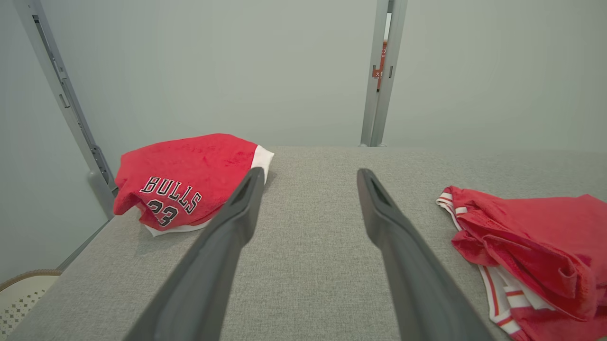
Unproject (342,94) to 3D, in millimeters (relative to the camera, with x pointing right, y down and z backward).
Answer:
(125, -220, -740)

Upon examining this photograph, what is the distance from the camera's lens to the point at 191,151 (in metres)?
0.34

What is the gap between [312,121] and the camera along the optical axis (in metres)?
0.78

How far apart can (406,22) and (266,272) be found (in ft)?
2.39

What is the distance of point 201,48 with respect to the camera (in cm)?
67.6

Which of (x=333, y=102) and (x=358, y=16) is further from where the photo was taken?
(x=333, y=102)

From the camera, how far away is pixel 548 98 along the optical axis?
0.73 metres

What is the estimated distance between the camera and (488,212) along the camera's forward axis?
0.25 meters

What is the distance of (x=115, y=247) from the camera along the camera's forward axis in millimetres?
275

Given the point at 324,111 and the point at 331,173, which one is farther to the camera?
the point at 324,111

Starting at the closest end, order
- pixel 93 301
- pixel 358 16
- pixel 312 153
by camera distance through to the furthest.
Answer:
pixel 93 301
pixel 312 153
pixel 358 16

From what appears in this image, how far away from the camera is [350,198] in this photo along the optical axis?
333mm

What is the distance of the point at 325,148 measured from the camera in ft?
1.62

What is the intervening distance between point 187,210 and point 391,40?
0.69 meters

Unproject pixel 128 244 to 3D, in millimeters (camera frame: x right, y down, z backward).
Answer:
(-218, 101, -279)

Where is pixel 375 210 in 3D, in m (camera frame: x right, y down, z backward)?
(0.026, 0.017, -0.083)

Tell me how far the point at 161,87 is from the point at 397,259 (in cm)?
86.5

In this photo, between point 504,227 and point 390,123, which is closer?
point 504,227

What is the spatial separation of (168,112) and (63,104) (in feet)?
0.87

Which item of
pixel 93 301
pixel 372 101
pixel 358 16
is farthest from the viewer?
pixel 372 101

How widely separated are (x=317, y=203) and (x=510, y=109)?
0.83m

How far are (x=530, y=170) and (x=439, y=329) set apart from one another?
532mm

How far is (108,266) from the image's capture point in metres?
0.25
